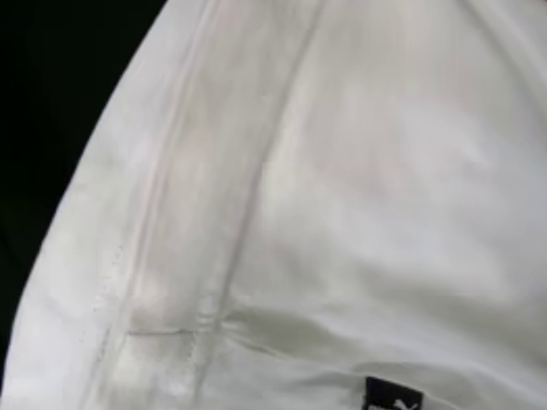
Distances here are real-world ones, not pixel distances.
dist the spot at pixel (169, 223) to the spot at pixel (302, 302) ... 4 cm
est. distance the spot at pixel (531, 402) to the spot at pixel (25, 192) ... 15 cm
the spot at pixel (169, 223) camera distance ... 18 cm
